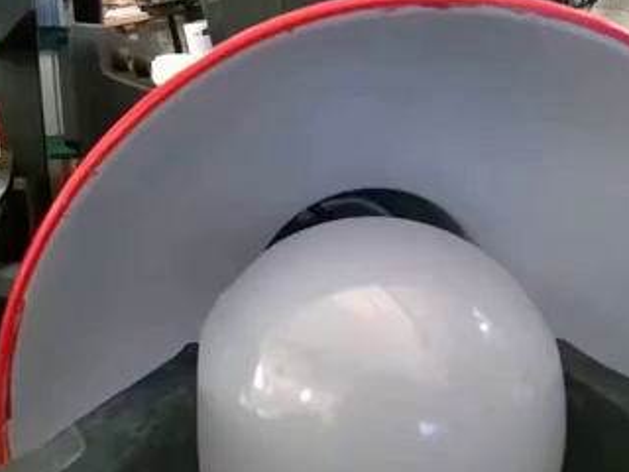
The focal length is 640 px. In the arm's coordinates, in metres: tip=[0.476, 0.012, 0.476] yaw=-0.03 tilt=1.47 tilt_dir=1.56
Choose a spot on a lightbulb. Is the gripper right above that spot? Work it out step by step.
Lightbulb: pixel (380, 376)
Where the gripper would land: (382, 374)
Gap right in the picture ≈ 0.000 m
Gap up in the picture ≈ -0.025 m
Picture right, in the arm's axes = (cos(yaw), sin(yaw)) = (cos(-0.03), sin(-0.03)) = (1.000, -0.030)
Picture up, in the arm's axes = (-sin(yaw), cos(yaw)) = (0.030, 1.000)
Move = gap right · picture right + gap up · picture up = 0.000 · (1.000, -0.030) + (-0.025) · (0.030, 1.000) = (-0.001, -0.025) m
New position = tip + move = (0.476, 0.012) + (-0.001, -0.025) = (0.475, -0.013) m
Length of the move = √((-0.001)² + (-0.025)²) = 0.025 m
Lined up (within 0.02 m)? 0.025 ≥ 0.02, so no
